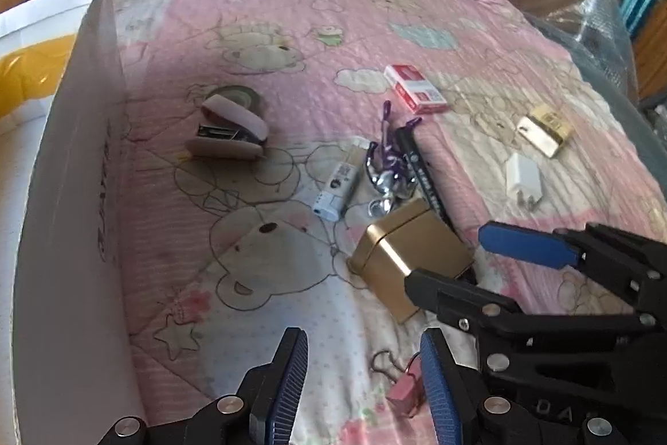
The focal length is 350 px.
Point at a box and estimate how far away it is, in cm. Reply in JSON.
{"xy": [409, 239], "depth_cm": 19.2}
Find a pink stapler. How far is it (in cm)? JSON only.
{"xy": [231, 133], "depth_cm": 23.1}
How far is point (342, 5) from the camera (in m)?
0.425
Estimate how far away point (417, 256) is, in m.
0.189
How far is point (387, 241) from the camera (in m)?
0.188
